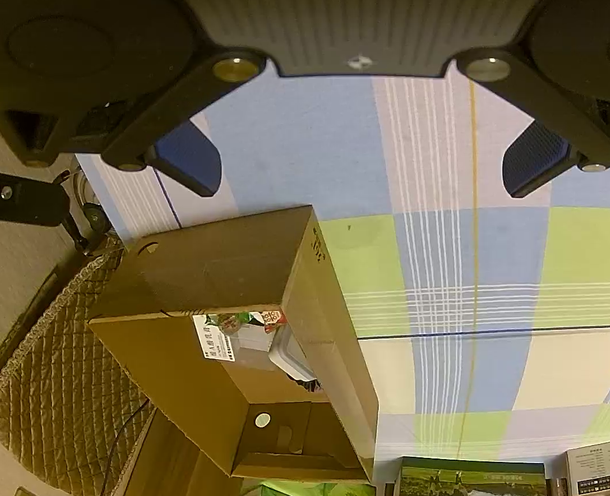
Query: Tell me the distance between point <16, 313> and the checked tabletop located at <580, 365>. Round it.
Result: 102 centimeters
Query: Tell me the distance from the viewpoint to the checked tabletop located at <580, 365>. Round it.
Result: 46 centimeters
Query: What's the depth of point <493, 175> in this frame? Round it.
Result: 34 centimeters
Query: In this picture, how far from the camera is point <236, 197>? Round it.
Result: 41 centimeters
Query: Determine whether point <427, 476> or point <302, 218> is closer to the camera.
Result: point <302, 218>
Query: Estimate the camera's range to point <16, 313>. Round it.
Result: 76 centimeters
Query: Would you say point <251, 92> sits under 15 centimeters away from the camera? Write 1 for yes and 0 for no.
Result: 0
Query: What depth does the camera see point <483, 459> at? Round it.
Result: 64 centimeters
